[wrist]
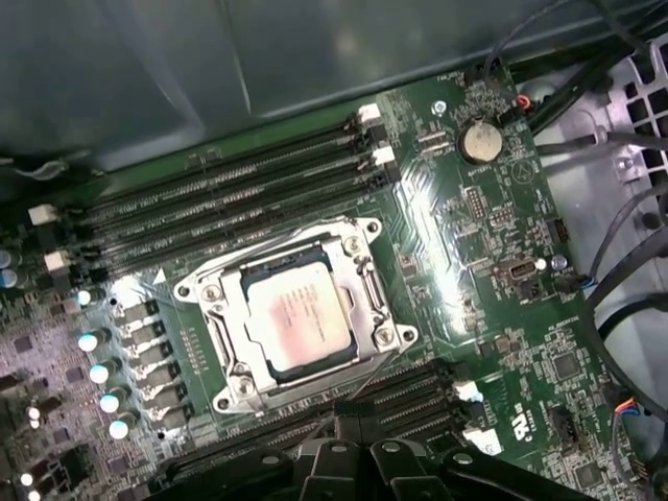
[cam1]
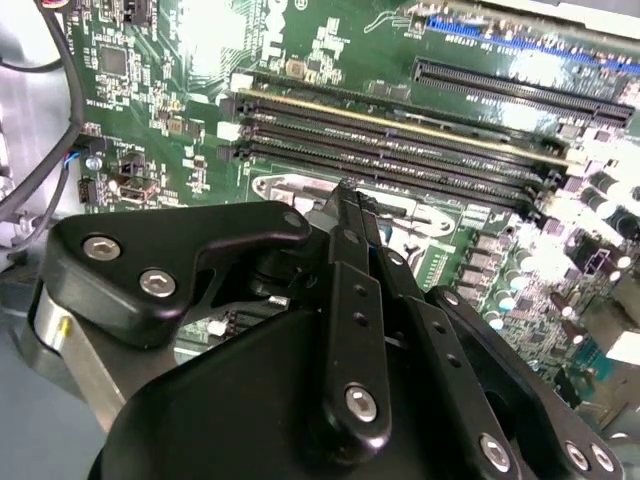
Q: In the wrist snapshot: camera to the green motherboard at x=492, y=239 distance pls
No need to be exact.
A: 210 mm.
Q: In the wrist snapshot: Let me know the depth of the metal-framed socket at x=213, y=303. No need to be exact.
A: 189 mm.
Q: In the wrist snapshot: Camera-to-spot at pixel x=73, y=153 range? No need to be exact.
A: 168 mm.
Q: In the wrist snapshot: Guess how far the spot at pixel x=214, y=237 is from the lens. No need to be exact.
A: 193 mm.
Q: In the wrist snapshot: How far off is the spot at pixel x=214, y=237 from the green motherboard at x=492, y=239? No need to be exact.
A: 137 mm.
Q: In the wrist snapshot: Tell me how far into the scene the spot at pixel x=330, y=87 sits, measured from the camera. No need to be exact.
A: 184 mm.
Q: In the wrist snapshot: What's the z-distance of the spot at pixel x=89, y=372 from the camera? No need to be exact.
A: 188 mm.
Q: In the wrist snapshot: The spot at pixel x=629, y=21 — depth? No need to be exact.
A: 220 mm.
